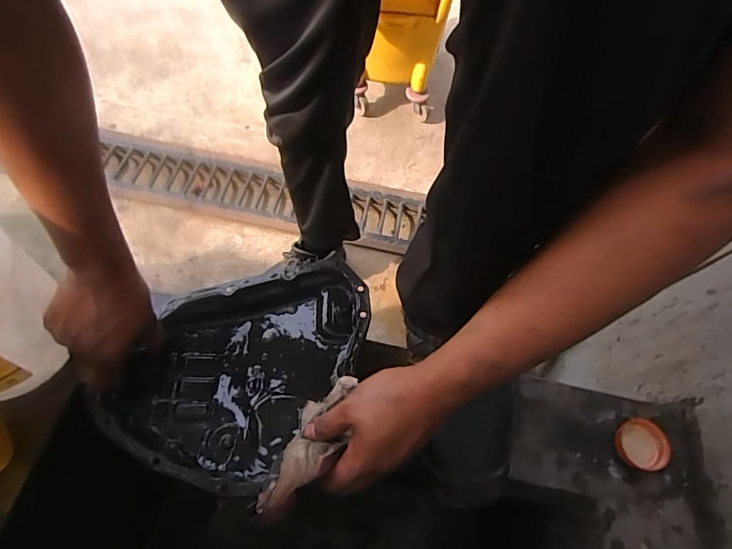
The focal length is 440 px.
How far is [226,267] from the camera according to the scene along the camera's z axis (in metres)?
1.139

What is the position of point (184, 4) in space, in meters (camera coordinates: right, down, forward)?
(-0.705, -1.049, 1.705)

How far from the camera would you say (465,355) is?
0.319m

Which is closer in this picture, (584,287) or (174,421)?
(584,287)

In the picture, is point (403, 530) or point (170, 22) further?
point (170, 22)

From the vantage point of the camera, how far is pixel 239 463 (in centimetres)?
46.4

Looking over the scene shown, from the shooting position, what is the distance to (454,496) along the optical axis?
42.9cm

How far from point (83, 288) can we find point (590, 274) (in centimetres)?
41.9

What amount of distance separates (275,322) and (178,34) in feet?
5.075

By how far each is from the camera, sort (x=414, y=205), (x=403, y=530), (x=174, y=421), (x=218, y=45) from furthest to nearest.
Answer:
1. (x=218, y=45)
2. (x=414, y=205)
3. (x=403, y=530)
4. (x=174, y=421)

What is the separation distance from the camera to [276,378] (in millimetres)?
510

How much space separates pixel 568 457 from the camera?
499mm

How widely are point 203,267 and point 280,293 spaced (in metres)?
0.657

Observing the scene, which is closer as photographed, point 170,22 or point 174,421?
point 174,421

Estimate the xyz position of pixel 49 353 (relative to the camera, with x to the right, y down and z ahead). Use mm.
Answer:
(-332, 83, 460)

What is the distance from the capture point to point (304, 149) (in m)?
0.700

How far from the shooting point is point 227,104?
56.93 inches

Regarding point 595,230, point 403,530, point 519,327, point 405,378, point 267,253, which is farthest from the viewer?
point 267,253

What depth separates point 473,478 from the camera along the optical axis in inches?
16.67

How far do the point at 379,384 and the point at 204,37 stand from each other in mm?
1688

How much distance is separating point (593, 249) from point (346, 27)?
37.8cm

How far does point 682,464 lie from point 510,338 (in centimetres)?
36.8

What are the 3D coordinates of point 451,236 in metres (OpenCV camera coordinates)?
(0.063, -0.028, 0.323)
